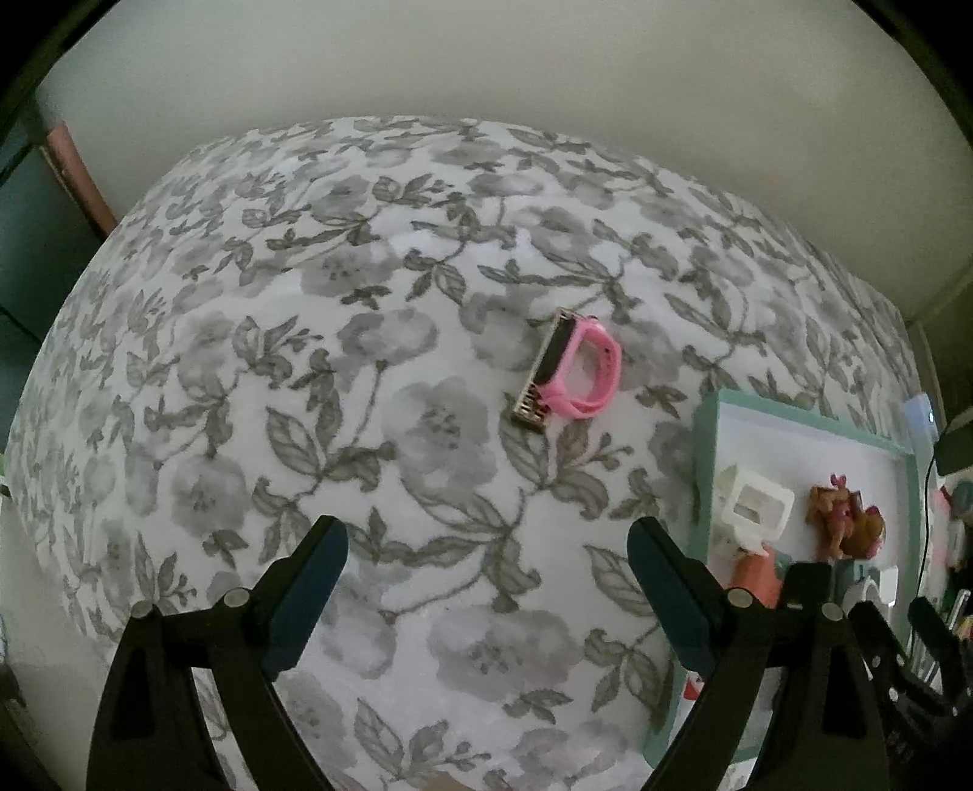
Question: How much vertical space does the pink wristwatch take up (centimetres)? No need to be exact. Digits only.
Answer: 4

